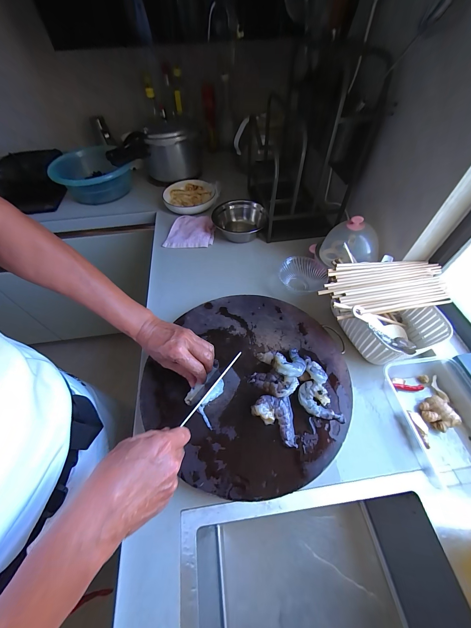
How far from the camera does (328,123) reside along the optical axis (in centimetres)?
61.7

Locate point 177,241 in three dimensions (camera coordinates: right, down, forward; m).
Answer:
(-0.181, -0.229, 0.753)

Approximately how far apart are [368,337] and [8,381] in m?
0.538

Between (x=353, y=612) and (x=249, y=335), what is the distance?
53.9 centimetres

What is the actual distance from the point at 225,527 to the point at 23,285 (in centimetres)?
146.1

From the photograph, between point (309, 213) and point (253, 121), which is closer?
point (309, 213)

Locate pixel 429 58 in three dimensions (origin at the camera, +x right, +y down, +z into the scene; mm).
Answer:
(334, -440, 412)

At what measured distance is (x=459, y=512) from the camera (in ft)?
1.179

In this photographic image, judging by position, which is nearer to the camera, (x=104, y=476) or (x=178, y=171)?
(x=104, y=476)

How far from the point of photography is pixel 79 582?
0.196 metres

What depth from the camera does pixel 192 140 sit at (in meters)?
0.890

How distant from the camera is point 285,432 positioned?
0.384 metres

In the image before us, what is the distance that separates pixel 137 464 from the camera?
0.809 feet

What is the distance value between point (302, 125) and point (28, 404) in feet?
2.698

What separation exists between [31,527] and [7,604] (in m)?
0.083

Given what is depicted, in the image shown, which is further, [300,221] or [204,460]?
[300,221]

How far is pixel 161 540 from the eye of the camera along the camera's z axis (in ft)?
1.157

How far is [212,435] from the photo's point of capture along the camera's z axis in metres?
0.392

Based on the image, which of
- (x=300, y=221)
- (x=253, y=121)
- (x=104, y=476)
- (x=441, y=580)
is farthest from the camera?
(x=253, y=121)

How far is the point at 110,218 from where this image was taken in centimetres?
85.4

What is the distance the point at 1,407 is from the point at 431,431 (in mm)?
625

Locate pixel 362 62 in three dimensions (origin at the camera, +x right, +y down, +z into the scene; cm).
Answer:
(28.5, -56.4, 53.7)

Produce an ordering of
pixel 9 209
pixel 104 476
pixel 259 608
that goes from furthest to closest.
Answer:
pixel 259 608 > pixel 9 209 > pixel 104 476
